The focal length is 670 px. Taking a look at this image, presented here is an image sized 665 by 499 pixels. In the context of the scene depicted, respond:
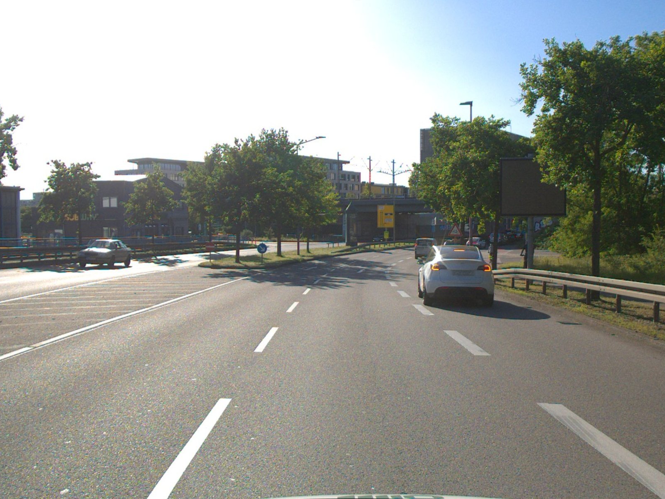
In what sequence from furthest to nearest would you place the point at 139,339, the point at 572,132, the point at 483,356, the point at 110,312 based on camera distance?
the point at 572,132 > the point at 110,312 > the point at 139,339 > the point at 483,356

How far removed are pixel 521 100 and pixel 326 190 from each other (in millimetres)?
45330

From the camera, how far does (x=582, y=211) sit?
46.1 m

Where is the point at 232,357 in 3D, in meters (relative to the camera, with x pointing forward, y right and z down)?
(9.42, -1.39, 1.43)

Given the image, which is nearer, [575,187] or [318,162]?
[575,187]

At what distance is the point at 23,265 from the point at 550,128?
1061 inches

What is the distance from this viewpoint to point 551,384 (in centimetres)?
789

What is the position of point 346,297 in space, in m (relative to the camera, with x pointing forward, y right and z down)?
(21.30, 0.44, 1.44)

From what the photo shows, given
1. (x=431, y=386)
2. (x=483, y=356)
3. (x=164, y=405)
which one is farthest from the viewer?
(x=483, y=356)

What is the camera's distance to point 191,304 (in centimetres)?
1781

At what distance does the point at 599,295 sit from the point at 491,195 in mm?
11974

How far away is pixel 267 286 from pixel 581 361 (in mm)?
16919

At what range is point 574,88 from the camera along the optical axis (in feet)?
54.3

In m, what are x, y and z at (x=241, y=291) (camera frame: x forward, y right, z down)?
(22.65, -3.06, 1.35)

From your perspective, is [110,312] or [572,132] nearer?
[110,312]

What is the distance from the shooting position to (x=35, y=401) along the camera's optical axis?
6616 mm

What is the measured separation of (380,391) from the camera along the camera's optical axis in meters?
7.34

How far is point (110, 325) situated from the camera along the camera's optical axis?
1264 centimetres

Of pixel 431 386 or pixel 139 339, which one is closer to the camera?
pixel 431 386

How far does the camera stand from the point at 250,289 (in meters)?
24.0

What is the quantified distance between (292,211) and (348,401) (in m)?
45.2

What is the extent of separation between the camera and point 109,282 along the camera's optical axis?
25.6 meters

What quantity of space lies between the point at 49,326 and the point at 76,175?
32032 mm
